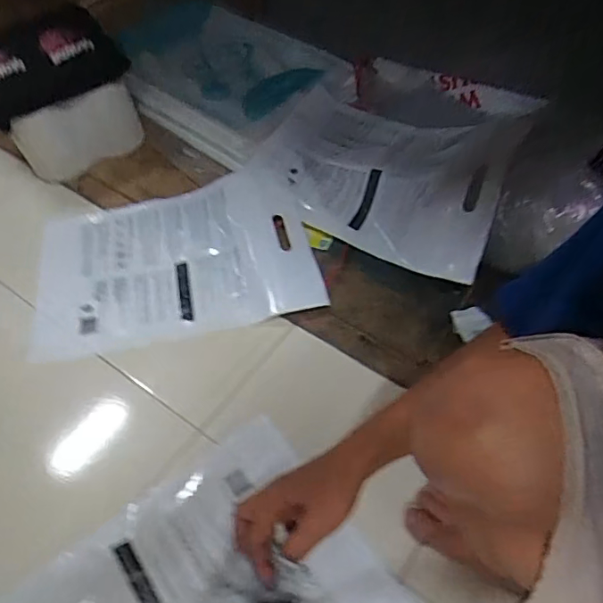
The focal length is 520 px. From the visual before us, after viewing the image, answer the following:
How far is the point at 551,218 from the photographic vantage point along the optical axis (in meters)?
0.742

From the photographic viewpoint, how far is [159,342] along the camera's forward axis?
766 millimetres

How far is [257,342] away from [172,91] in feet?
1.929

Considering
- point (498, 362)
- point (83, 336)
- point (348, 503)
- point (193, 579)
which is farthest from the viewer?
point (83, 336)

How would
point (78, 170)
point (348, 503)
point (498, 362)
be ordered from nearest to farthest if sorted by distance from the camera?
point (498, 362)
point (348, 503)
point (78, 170)

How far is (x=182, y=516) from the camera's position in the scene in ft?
2.020

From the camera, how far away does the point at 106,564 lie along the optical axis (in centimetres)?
58.1

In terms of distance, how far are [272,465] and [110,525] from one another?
0.665ft

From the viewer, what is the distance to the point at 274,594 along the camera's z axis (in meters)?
0.443

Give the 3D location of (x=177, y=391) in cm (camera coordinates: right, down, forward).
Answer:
(-17.1, 12.3, 71.1)

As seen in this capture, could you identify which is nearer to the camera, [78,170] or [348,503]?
[348,503]

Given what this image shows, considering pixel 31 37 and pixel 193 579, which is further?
pixel 31 37

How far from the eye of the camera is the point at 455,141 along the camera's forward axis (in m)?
0.914

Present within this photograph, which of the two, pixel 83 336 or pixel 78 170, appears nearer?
pixel 83 336

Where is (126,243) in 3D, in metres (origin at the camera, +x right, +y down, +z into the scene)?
(-0.300, -0.100, 0.884)

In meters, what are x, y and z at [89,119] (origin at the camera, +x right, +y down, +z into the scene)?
(-0.377, -0.325, 0.921)

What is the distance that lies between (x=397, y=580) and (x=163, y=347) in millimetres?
436

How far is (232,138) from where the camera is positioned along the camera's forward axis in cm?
96.2

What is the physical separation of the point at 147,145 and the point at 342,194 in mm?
401

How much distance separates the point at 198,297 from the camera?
2.693 ft

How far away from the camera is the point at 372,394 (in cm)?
71.0

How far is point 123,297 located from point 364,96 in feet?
2.149

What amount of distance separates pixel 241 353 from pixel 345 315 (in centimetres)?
17.1
